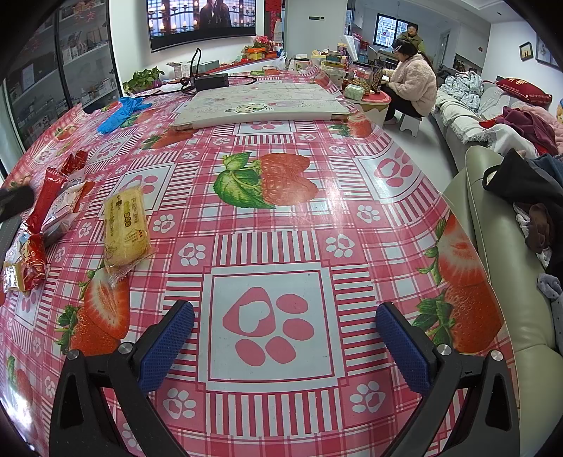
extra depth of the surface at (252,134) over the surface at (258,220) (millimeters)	78
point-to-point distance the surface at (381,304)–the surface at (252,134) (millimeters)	217
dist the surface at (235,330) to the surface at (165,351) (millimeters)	40
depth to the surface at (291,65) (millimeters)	1193
